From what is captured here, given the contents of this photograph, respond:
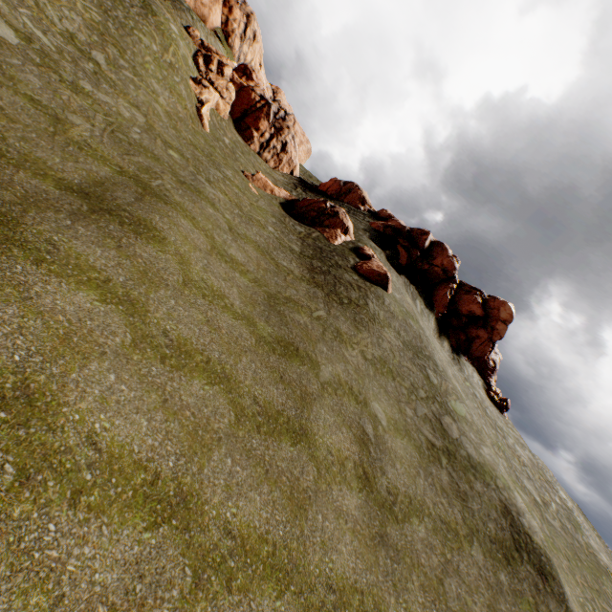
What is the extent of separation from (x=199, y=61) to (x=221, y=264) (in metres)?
23.4

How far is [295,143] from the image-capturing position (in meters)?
36.1

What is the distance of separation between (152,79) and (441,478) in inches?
1062

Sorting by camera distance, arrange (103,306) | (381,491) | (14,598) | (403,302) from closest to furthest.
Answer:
(14,598) → (103,306) → (381,491) → (403,302)

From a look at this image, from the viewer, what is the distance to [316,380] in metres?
11.3

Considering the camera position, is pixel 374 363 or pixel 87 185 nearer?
pixel 87 185

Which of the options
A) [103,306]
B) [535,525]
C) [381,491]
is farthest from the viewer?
[535,525]

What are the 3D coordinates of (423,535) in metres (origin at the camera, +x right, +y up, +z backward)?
(3.98, -7.78, -10.40)

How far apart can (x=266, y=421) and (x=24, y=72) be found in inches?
573

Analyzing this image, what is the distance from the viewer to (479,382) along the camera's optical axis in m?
33.1

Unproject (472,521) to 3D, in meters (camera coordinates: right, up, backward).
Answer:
(6.93, -8.96, -12.71)

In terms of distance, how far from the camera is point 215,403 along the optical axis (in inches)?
291

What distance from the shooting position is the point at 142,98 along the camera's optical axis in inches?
656

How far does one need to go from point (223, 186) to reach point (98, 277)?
1309cm

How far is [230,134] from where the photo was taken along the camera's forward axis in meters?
28.8

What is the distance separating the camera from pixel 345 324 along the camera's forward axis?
52.3 ft

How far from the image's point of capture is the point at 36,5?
1348 cm

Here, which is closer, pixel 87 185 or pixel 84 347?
pixel 84 347

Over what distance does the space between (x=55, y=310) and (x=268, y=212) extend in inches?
677

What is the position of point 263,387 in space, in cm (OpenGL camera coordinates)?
(-127, -244, -912)

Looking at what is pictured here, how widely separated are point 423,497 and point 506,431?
22.0 m

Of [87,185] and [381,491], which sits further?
[381,491]

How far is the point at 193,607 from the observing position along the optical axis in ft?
15.3
